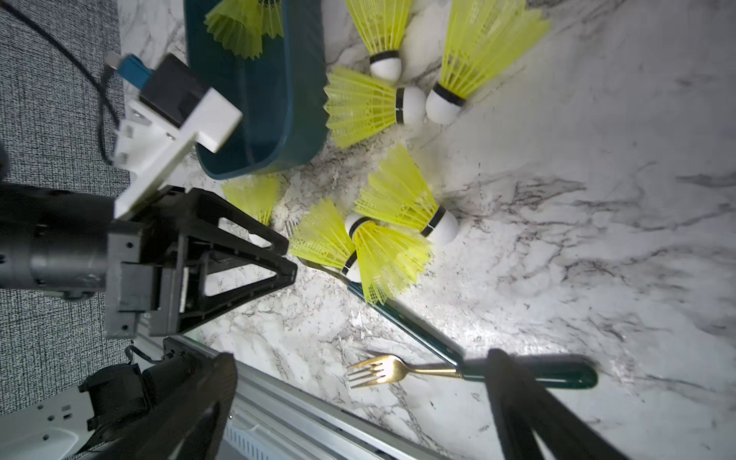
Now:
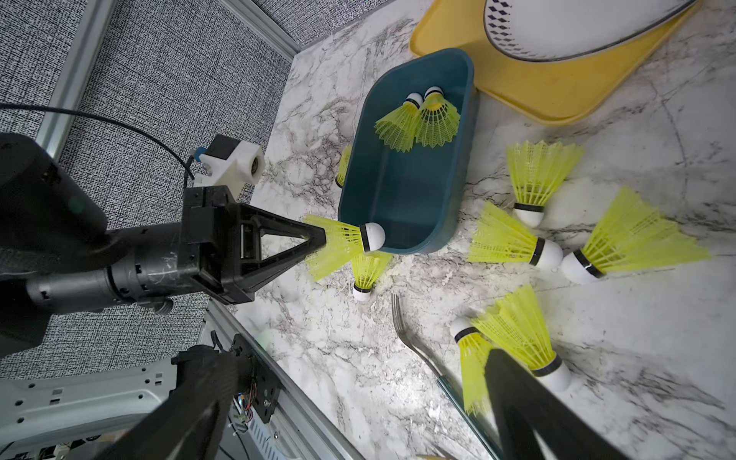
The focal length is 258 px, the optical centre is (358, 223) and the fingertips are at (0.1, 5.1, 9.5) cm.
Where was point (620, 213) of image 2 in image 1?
[466, 15]
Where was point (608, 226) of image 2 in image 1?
[458, 38]
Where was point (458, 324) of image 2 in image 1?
[350, 219]
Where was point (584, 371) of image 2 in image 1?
[470, 213]
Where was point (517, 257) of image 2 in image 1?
[382, 118]
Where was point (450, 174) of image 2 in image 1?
[286, 48]
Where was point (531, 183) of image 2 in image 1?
[373, 21]
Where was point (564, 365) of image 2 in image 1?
[449, 215]
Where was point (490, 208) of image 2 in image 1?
[339, 71]
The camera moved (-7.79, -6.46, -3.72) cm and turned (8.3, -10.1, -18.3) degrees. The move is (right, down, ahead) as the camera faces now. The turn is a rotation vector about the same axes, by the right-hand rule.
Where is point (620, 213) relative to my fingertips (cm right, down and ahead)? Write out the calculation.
Same point in image 1: (466, 15)
Lens distortion: small
With the camera's turn undone = (466, 15) rotated by (-8.3, 10.1, 18.3) degrees = (568, 102)
Disparity in y = 102 − 213 = -111 px
Pixels from centre = 102 − 223 = -121 px
Depth = (focal length × move down − pixels from centre × move ahead) / disparity = (258 × (-6.46) − (-121) × (-3.72)) / (-111) = (-1666.68 − 450.12) / (-111) = -2116.8 / (-111) = 19.1 cm
Right of the camera = (x − centre x) × depth / focal length = (620 − 358) × 19.1 / 258 = 19.4 cm
Down from the camera = (y − centre y) × depth / focal length = (213 − 223) × 19.1 / 258 = -0.7 cm
From the fingertips = (right, down, depth) − fingertips = (19.4, -0.7, 19.1) − (0.1, 5.1, 9.5) = (19.3, -5.8, 9.6) cm
Between the fingers? no
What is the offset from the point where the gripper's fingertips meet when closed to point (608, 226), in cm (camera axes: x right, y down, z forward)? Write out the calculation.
Same point in image 1: (458, 38)
Lens distortion: small, but non-square pixels can throw off triangulation
Depth by eye ≈ 20.4 cm
Right of the camera = (x − centre x) × depth / focal length = (608 − 358) × 20.4 / 258 = 19.8 cm
Down from the camera = (y − centre y) × depth / focal length = (226 − 223) × 20.4 / 258 = 0.2 cm
From the fingertips = (right, down, depth) − fingertips = (19.8, 0.2, 20.4) − (0.1, 5.1, 9.5) = (19.7, -4.9, 10.9) cm
Between the fingers? no
